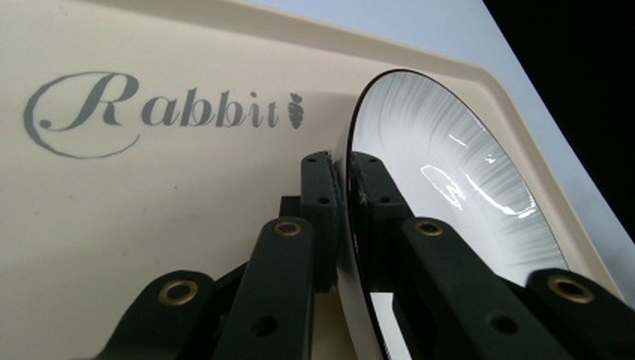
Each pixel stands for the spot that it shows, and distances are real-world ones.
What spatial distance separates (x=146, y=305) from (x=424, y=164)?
15.9cm

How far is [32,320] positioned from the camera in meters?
0.07

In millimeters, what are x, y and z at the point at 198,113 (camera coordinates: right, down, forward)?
(-44, -25, 120)

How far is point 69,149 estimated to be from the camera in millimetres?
91

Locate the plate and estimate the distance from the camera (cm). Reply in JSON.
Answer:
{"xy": [451, 180], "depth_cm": 19.1}

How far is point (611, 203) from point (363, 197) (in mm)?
544

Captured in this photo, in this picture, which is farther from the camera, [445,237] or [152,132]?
[152,132]

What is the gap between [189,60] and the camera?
0.415ft

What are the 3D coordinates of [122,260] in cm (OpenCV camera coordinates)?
(-5.3, 2.2, 8.7)

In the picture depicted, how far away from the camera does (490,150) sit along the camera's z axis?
0.20 m

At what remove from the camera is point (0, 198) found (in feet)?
0.26

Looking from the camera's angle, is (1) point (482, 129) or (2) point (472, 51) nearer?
(1) point (482, 129)

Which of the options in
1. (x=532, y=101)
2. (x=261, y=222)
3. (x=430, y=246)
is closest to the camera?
(x=430, y=246)

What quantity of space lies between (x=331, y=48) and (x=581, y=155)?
46.3 cm

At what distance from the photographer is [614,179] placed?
1.464ft

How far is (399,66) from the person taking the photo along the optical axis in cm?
22.8

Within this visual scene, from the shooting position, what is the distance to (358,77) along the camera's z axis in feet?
0.63

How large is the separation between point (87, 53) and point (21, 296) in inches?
2.93
